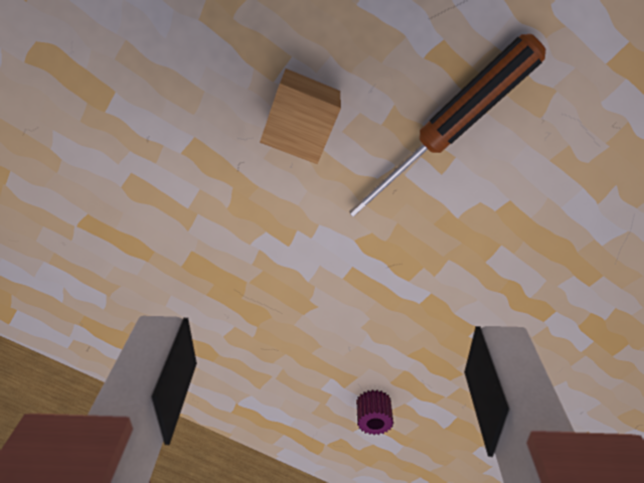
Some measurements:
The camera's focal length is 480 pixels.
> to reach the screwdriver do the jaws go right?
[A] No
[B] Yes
B
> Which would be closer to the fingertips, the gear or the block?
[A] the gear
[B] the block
B
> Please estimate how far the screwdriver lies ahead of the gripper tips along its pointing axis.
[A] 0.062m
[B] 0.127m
B
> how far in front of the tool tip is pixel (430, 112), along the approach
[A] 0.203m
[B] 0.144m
B
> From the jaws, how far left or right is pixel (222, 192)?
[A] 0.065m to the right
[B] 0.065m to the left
B
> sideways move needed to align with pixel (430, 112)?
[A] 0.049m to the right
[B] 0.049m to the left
A
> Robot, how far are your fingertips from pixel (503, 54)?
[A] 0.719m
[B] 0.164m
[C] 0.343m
B
